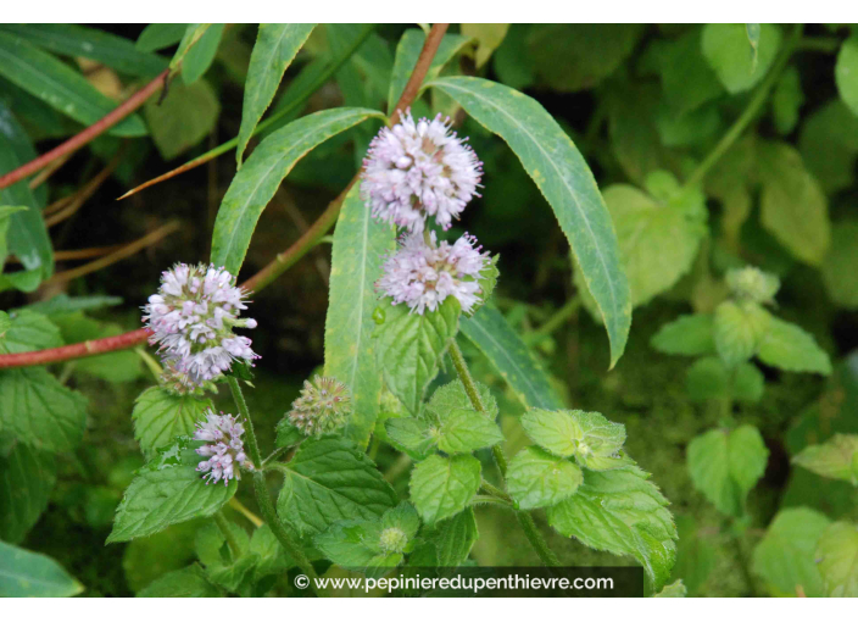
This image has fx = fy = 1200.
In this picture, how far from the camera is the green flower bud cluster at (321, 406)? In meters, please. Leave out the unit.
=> 0.245
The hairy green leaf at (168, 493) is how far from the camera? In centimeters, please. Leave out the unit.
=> 24.1
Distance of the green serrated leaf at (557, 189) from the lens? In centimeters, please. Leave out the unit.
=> 25.6
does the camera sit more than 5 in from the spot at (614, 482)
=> Yes.
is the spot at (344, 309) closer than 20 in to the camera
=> Yes.
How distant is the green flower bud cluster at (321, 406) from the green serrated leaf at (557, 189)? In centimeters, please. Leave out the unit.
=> 6.8
